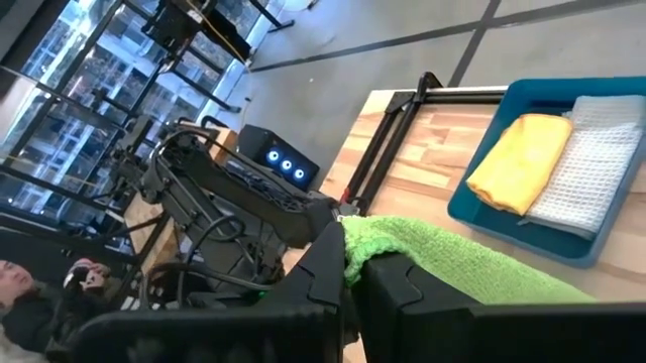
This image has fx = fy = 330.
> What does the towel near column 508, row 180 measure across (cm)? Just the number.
9.4
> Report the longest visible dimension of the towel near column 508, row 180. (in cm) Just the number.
15.8
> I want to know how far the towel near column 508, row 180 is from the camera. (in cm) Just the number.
48.2
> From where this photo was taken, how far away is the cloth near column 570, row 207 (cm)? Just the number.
42.2
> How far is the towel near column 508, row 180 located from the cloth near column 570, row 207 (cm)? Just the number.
8.4
